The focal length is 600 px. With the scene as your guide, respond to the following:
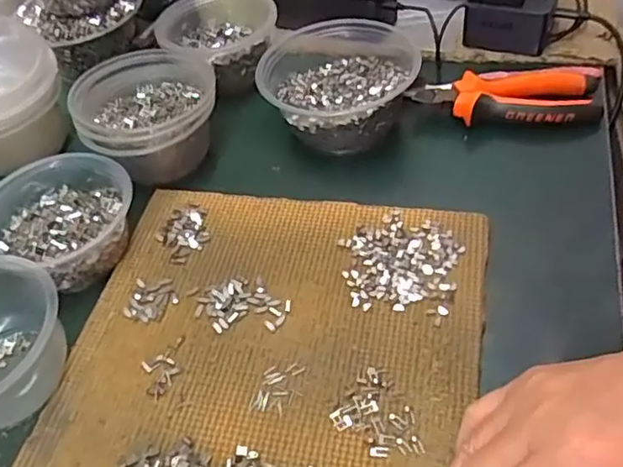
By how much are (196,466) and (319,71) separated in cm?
35.9

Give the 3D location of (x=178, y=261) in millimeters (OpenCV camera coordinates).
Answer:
(-99, 21, 447)

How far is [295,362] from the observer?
0.380 metres

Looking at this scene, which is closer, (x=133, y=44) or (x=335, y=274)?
(x=335, y=274)

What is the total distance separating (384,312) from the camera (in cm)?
39.5

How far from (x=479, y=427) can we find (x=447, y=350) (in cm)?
8.0

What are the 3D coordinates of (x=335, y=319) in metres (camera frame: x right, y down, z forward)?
(0.016, 0.057, 0.399)

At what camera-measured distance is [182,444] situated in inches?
13.82

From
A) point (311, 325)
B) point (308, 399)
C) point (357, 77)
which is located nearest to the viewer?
point (308, 399)

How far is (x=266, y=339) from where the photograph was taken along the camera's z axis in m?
0.394

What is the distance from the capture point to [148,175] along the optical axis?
503mm

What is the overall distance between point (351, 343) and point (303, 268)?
71 mm

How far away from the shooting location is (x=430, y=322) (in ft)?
1.266

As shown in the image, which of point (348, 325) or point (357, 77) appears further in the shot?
point (357, 77)

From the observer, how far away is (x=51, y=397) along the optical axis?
38.7cm

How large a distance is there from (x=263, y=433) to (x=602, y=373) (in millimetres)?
187

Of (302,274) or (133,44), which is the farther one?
(133,44)

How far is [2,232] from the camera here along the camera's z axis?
0.454 meters

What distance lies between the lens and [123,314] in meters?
0.421

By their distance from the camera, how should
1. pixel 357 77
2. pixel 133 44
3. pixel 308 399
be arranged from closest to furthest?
1. pixel 308 399
2. pixel 357 77
3. pixel 133 44

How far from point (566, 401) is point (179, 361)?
0.237 m

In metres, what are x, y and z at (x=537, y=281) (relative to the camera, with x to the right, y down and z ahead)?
(0.156, 0.033, 0.411)

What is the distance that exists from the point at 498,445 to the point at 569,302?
158mm
